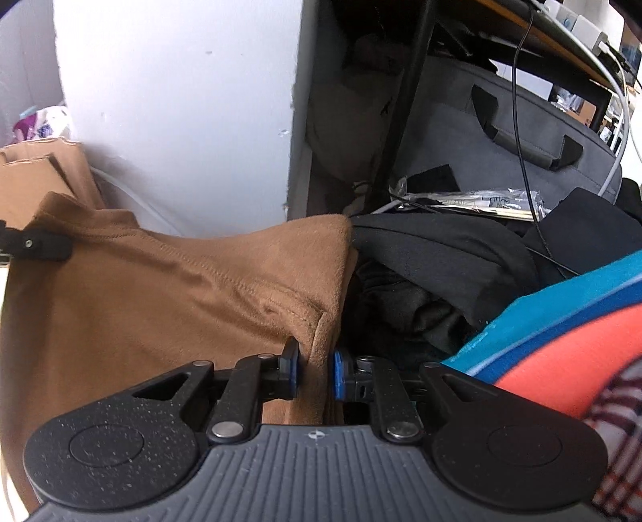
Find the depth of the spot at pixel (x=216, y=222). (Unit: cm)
29.8cm
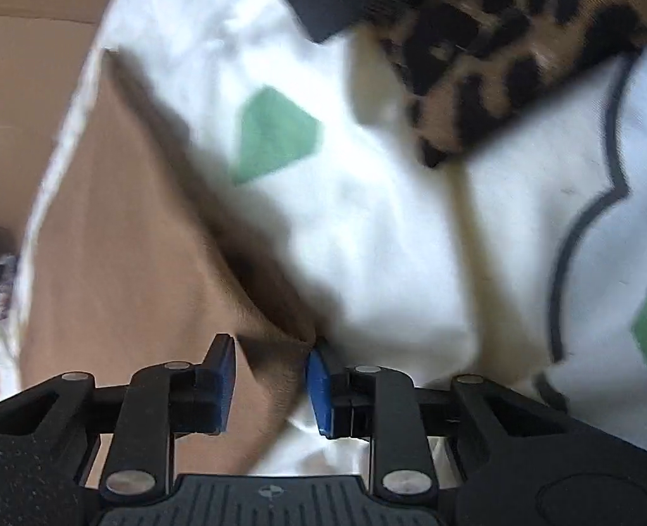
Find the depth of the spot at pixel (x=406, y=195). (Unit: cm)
12.6cm
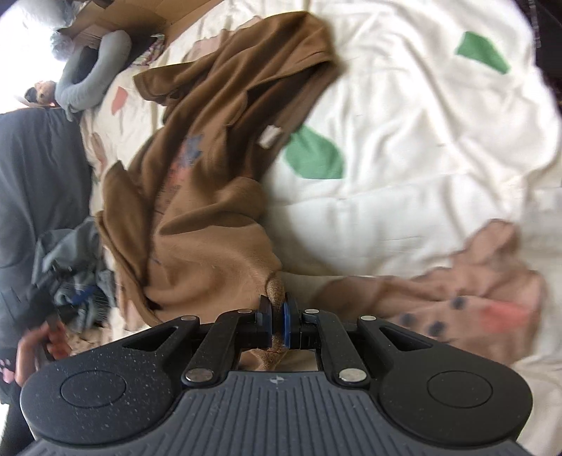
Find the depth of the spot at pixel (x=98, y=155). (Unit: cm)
60.7cm
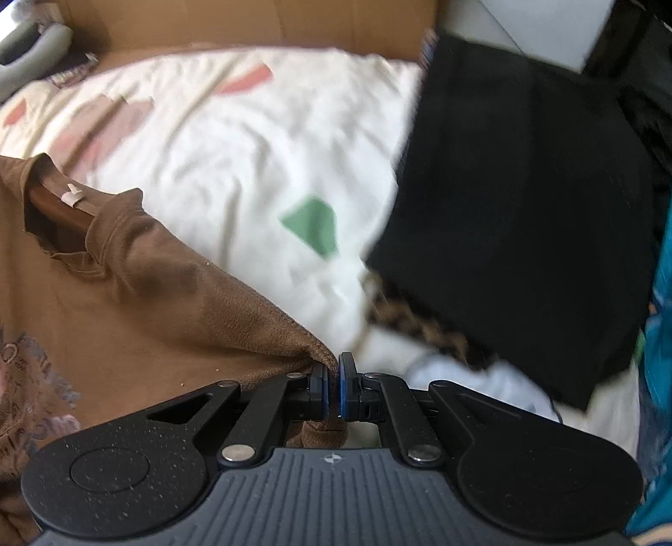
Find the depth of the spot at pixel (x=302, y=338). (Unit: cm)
13.3cm
